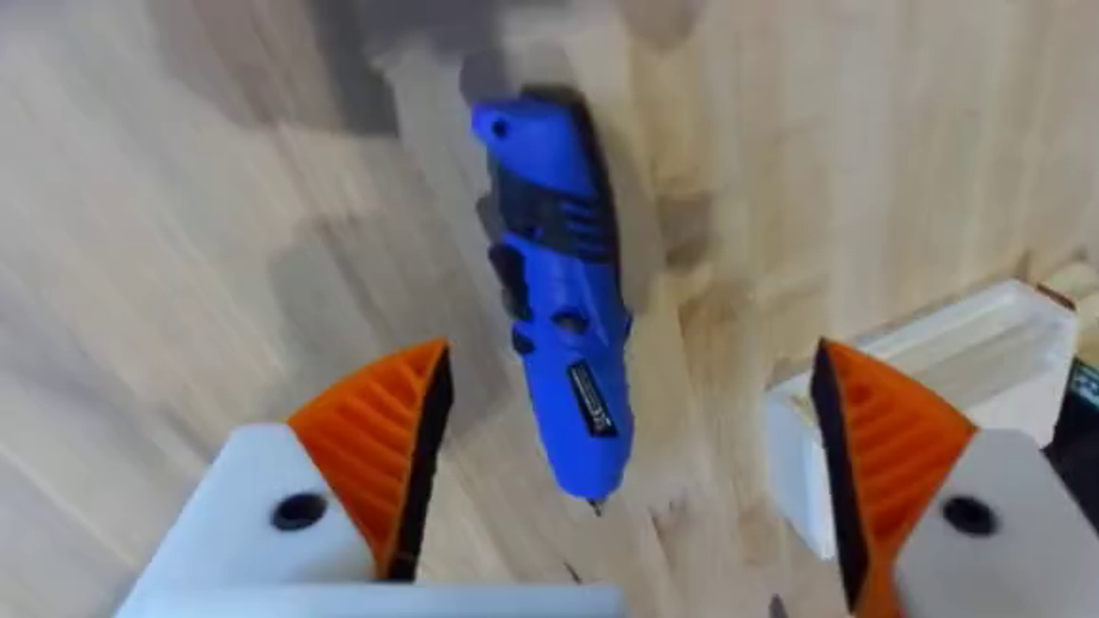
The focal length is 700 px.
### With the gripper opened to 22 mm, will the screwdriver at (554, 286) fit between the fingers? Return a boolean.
False

